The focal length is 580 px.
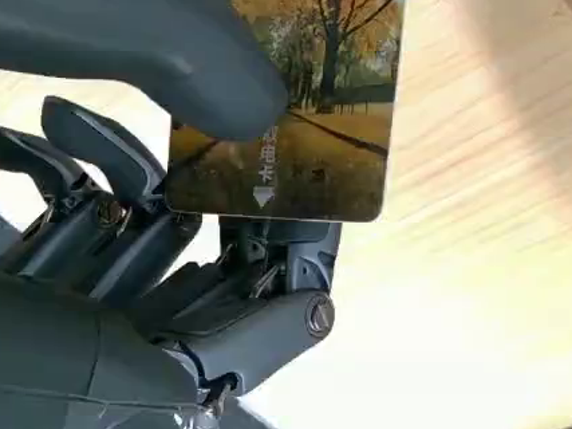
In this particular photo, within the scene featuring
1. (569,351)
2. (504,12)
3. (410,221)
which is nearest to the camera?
(504,12)

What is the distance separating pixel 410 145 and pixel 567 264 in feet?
0.369

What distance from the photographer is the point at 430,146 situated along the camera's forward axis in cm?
23.1

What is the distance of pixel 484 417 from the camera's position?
375 millimetres

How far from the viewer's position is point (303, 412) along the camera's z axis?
360 mm

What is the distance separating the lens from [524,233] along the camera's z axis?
266 mm

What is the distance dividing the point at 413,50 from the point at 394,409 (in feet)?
0.786

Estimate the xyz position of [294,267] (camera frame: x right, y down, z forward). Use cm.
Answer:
(0.2, 1.2, 13.5)

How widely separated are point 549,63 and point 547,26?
16 mm

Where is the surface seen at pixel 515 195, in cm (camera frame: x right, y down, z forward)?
(9.9, -0.9, 25.1)

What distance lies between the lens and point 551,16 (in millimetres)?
197

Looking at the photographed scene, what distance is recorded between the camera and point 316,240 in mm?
136

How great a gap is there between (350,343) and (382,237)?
0.258 ft

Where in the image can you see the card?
(295,34)

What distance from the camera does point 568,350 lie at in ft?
1.081

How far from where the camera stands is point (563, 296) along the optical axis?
11.73 inches

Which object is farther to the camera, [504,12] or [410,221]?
[410,221]

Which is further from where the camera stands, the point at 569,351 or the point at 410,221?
the point at 569,351
